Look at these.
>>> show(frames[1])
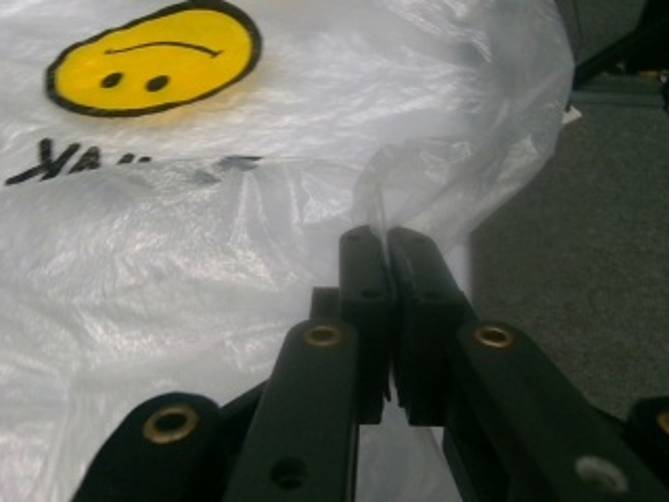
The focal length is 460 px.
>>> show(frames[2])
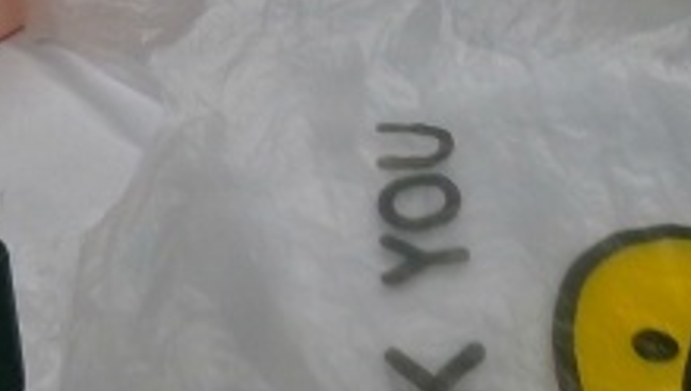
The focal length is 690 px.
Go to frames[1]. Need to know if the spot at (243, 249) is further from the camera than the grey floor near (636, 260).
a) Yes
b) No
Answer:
b
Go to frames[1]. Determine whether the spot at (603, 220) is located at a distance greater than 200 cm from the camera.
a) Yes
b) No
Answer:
b
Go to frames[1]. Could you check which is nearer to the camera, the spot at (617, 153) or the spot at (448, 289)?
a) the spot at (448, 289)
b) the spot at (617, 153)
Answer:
a
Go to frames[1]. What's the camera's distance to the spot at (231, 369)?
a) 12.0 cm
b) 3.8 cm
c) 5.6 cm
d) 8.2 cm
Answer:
a
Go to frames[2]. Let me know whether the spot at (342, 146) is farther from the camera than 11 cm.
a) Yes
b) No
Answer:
a
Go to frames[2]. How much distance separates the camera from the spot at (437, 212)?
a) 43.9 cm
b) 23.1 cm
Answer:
b
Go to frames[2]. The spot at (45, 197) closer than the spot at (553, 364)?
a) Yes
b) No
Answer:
b
